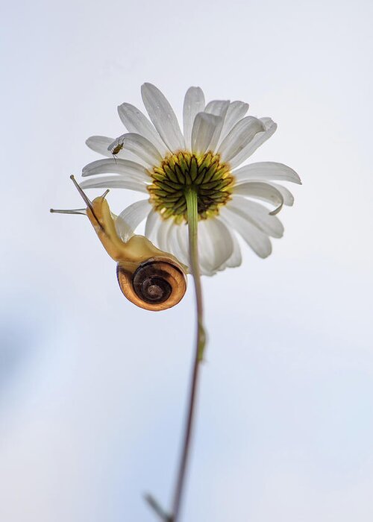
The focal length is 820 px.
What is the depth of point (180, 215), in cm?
20.5
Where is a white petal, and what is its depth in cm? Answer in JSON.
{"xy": [163, 117], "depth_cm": 19.3}
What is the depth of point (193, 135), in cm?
19.2
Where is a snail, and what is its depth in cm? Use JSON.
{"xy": [136, 259], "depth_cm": 18.0}
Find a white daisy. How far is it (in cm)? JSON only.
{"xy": [195, 167], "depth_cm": 19.8}
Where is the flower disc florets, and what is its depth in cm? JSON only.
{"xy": [187, 179], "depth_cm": 19.8}
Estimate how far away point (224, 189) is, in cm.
20.4
